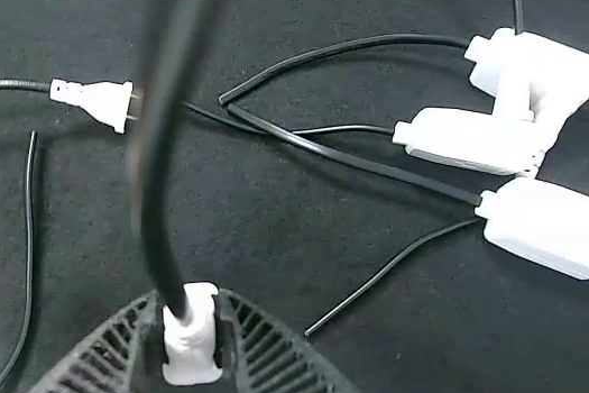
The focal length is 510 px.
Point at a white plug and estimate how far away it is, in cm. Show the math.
Location: (189, 355)
Opposite edges: (187, 283), (193, 385)
Apparent span = √((193 − 187)² + (385 − 283)²) = 102 px
Actual span ≈ 2.7 cm
Depth = focal length × actual span ÷ apparent span = 510 × 2.7 ÷ 102 = 13.5 cm
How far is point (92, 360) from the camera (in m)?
0.104
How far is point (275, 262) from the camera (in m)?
0.232
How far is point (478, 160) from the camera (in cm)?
22.1
